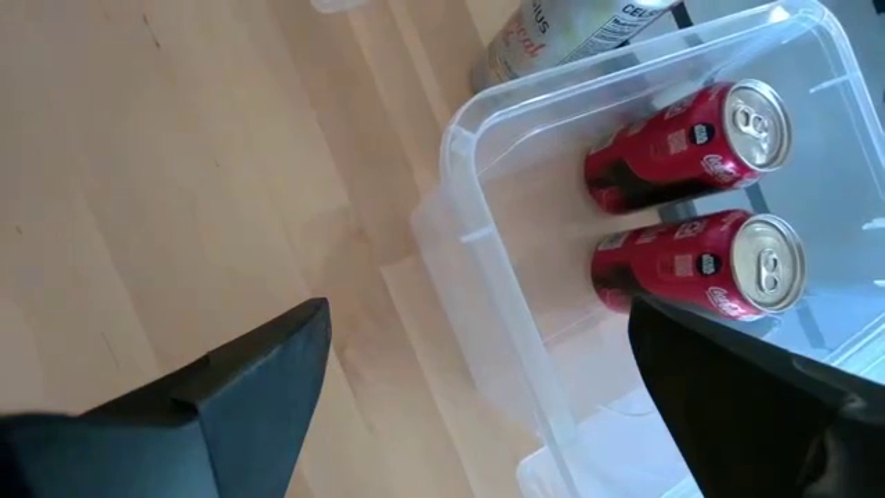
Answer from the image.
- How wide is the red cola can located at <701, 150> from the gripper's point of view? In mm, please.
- 58mm
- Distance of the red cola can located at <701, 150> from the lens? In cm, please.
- 25.8cm
